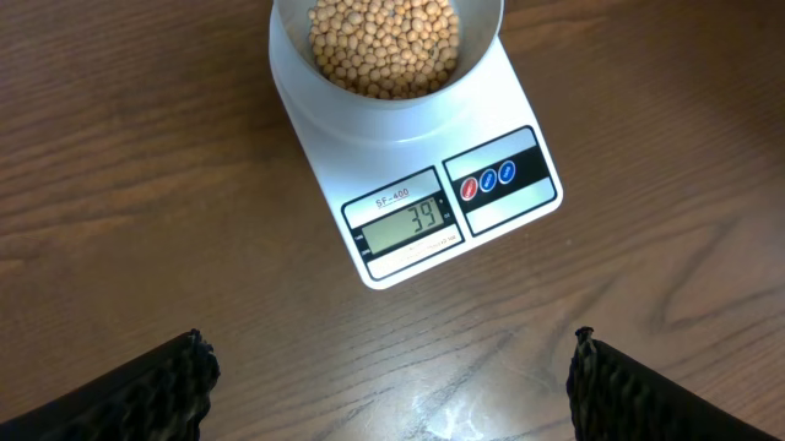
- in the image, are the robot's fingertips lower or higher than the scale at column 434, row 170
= lower
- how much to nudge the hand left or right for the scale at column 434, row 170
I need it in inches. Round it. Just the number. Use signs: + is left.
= -1
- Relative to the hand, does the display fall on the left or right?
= right
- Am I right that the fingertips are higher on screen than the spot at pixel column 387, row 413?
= yes
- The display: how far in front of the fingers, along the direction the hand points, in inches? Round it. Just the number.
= 7
